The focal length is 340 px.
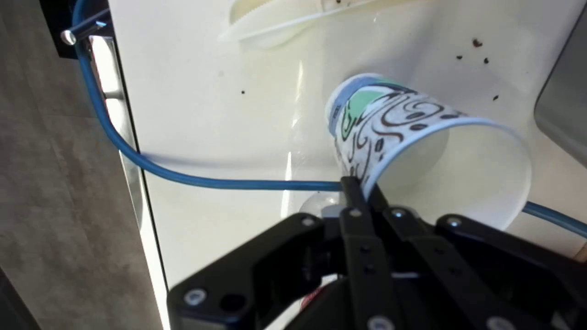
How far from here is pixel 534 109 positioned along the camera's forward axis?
0.282 meters

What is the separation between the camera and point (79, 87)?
1.131m

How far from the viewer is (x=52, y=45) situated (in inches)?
41.12

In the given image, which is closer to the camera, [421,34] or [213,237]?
[421,34]

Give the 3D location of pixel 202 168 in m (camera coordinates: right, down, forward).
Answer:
(-0.082, 0.002, 0.296)

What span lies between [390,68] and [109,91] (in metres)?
0.241

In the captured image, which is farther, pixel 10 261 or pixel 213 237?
pixel 10 261

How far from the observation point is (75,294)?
1.834 meters

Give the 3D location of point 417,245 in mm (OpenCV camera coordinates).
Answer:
(36, 24, 100)

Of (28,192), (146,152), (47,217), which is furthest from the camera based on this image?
(47,217)

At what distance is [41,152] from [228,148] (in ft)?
4.415

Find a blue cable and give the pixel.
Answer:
[247,184]

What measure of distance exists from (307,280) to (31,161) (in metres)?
1.566

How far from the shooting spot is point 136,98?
0.834 ft

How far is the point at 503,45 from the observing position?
0.247m

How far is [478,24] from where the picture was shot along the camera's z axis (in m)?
0.237

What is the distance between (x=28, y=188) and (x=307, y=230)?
5.519 feet

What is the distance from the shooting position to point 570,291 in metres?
0.090
